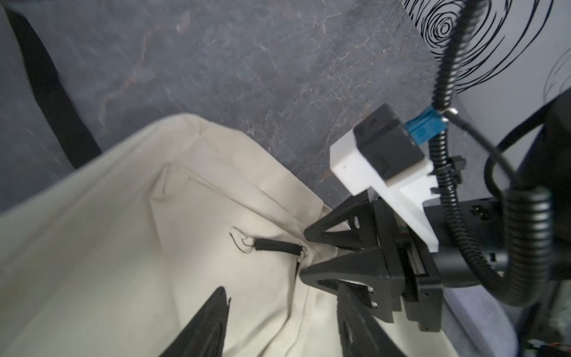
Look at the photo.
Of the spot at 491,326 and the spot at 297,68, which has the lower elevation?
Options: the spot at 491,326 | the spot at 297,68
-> the spot at 297,68
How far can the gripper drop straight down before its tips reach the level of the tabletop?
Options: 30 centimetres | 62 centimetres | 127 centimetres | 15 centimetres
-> 15 centimetres
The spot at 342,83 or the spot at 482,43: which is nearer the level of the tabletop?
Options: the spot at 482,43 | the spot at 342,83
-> the spot at 342,83
